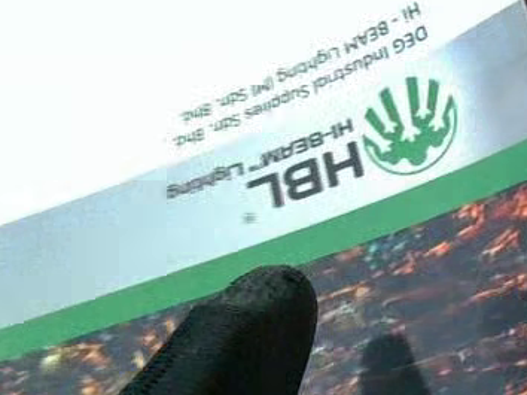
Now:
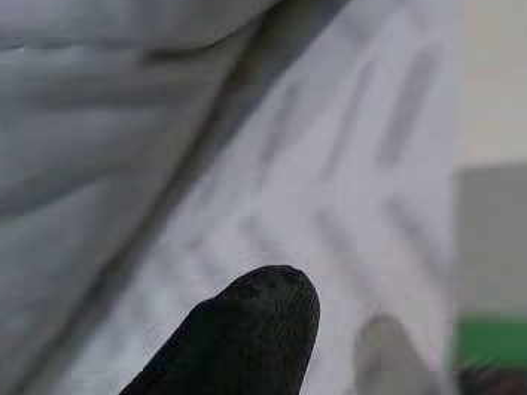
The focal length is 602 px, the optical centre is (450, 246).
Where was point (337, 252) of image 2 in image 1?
out of view
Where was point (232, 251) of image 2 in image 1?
out of view
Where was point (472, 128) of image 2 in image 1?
out of view
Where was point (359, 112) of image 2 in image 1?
out of view
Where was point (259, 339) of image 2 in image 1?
on the gripper
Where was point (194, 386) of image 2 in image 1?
on the gripper
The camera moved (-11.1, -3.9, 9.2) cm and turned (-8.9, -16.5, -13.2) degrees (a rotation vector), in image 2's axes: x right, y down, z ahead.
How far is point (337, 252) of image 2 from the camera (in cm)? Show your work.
Match in image 1: out of view, so can't triangulate
Depth ≈ 13.9 cm
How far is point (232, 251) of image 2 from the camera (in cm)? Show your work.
Match in image 1: out of view, so can't triangulate
Depth ≈ 15.5 cm
